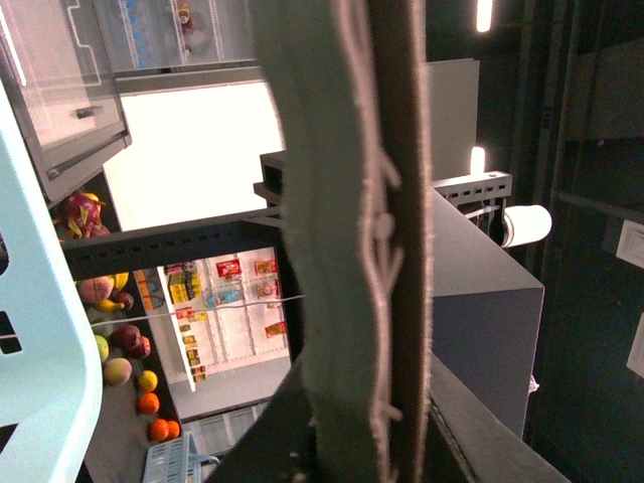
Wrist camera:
Forward distance along the tool axis, fingertips to the pale teal basket near x=29, y=332?
77 mm
The pale teal basket near x=29, y=332 is the target. How far do I shift sideways and vertically to align?
left: 158 mm; down: 71 mm
